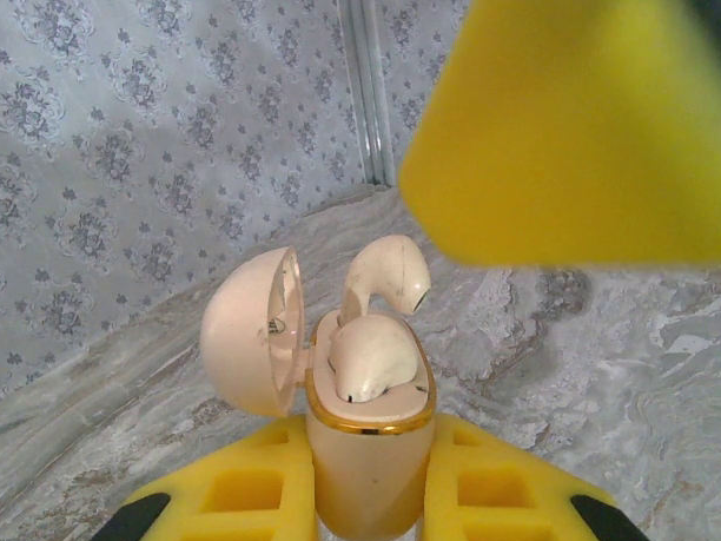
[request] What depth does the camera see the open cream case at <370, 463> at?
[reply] 0.069 metres
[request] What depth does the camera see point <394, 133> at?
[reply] 0.811 metres
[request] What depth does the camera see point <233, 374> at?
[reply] 0.068 metres
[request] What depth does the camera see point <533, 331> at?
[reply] 0.400 metres
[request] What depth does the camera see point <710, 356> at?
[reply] 0.344 metres
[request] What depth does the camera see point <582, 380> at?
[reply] 0.344 metres
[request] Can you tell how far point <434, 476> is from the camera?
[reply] 0.066 metres
